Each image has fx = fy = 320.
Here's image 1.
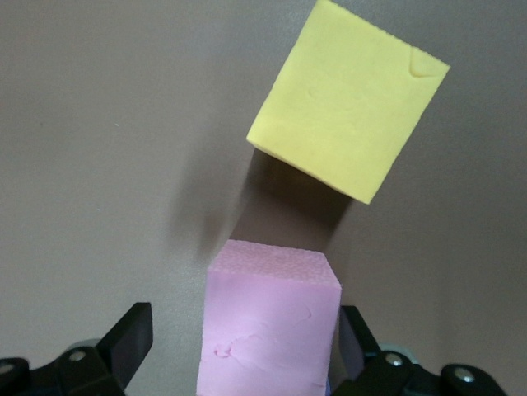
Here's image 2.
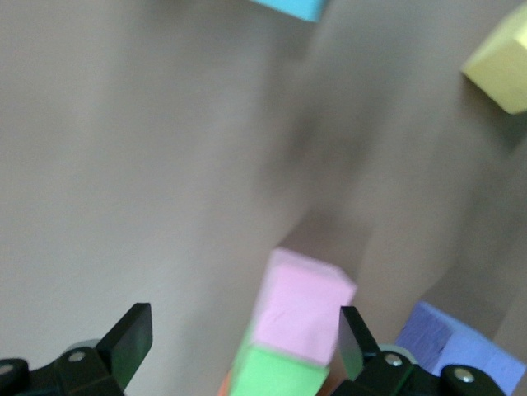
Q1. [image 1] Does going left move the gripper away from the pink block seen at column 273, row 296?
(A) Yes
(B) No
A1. A

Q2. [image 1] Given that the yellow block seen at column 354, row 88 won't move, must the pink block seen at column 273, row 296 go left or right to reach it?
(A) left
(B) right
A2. B

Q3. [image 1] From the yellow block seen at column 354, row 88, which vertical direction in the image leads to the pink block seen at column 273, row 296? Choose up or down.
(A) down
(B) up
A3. A

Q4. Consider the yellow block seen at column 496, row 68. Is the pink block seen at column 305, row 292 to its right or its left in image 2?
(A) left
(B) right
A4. A

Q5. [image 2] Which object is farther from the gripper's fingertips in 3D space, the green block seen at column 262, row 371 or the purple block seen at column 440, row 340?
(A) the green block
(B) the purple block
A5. B

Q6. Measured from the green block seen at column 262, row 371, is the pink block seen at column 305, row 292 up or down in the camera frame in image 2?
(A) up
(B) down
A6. A

